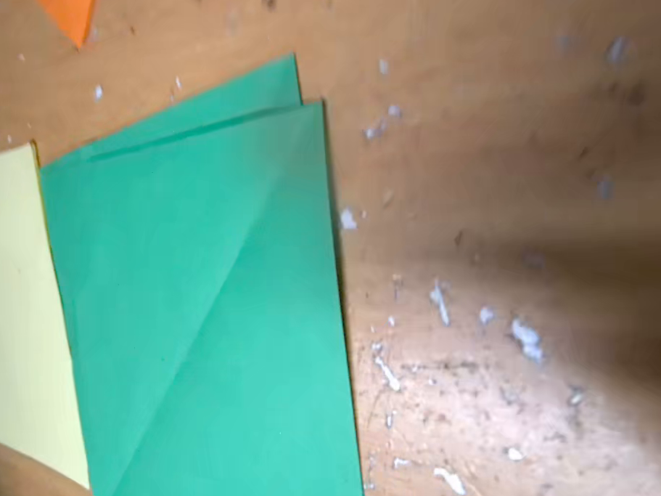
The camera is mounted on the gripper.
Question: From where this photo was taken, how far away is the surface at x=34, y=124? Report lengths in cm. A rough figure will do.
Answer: Somewhere near 26 cm.

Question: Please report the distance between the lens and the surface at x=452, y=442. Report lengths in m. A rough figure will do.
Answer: Depth: 0.15 m.

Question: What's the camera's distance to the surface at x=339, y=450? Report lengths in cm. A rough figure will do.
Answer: It's roughly 17 cm from the lens.

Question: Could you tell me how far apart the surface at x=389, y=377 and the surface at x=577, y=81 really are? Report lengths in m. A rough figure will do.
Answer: Approximately 0.09 m.

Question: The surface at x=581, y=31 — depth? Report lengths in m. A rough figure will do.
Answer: I'd say 0.12 m.

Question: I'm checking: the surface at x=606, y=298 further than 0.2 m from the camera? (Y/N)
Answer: N

